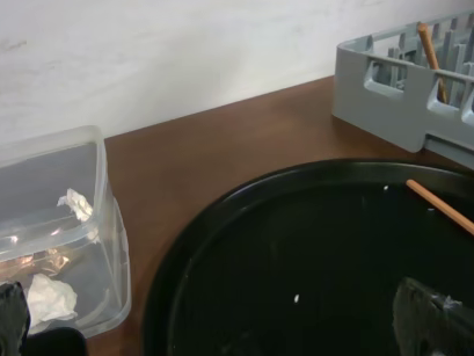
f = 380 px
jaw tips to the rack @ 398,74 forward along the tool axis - 387 millimetres
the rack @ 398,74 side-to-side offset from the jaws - 224 millimetres right
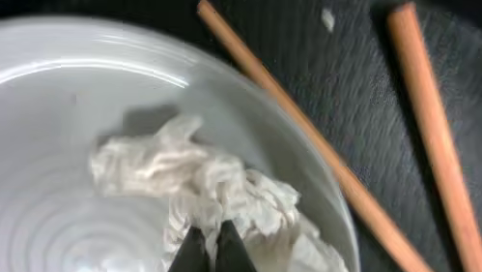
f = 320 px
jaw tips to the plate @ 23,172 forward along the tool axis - 24 millimetres
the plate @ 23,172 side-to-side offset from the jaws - 70 millimetres left
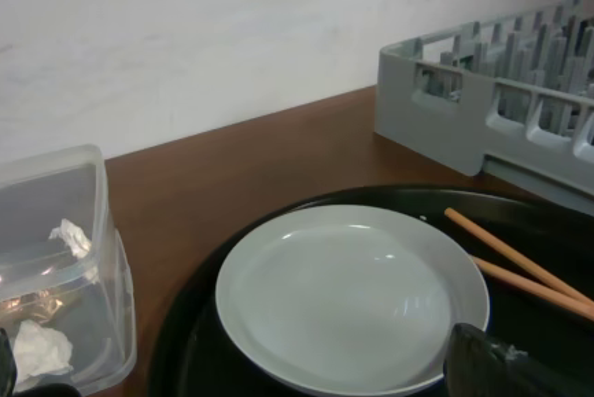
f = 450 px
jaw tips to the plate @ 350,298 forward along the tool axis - 194 millimetres
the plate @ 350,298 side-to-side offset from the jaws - 88 millimetres right
